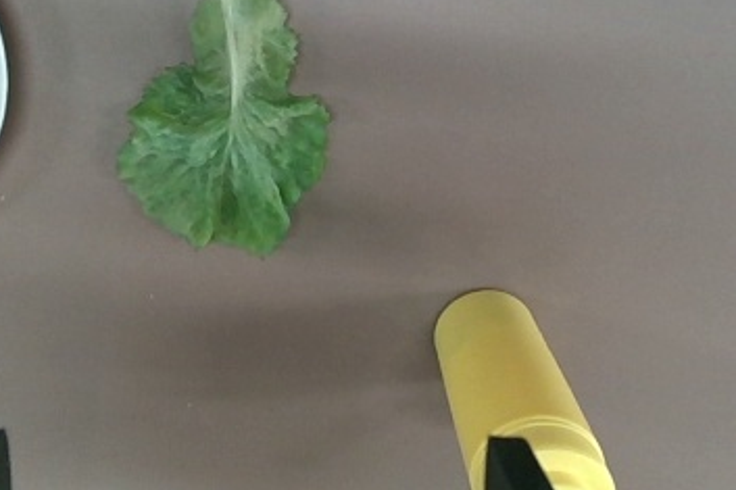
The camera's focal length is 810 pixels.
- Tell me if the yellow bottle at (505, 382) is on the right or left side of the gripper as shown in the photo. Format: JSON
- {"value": "right"}
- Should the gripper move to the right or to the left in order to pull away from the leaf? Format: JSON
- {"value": "right"}
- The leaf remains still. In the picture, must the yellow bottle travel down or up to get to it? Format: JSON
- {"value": "up"}
